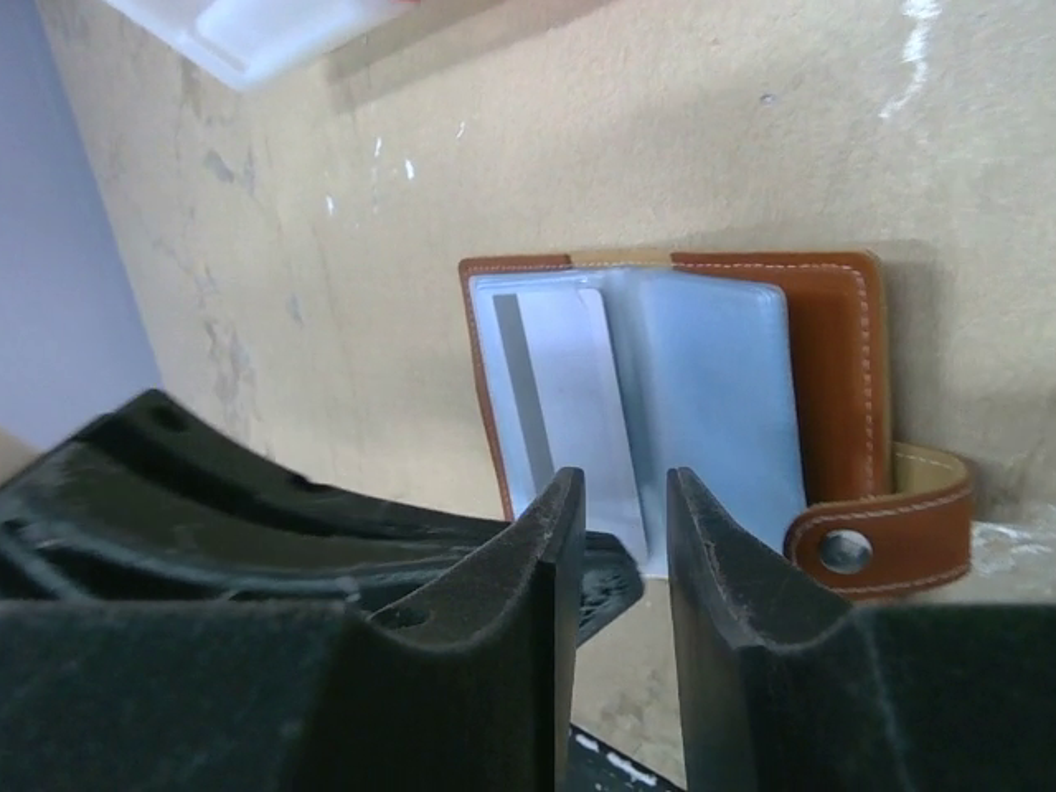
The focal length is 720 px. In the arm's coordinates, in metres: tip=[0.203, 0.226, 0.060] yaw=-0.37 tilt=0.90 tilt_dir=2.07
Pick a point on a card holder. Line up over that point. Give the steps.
Card holder: pixel (723, 355)
Going straight down, the gripper lands at: (722, 435)
Gap right in the picture ~ 0.001 m
Gap up in the picture ~ 0.021 m
Picture right, in the arm's axes = (cos(yaw), sin(yaw)) = (cos(-0.37), sin(-0.37)) = (0.932, -0.362)
Picture up, in the arm's axes = (-sin(yaw), cos(yaw)) = (0.362, 0.932)
Move = gap right * picture right + gap up * picture up = 0.001 * (0.932, -0.362) + 0.021 * (0.362, 0.932) = (0.009, 0.019) m
Target = tip + move = (0.203, 0.226) + (0.009, 0.019) = (0.212, 0.245) m
Distance to move = sqrt(0.009**2 + 0.019**2) = 0.021 m
Lined up before the move (within 0.02 m)? 0.021 >= 0.02, so no
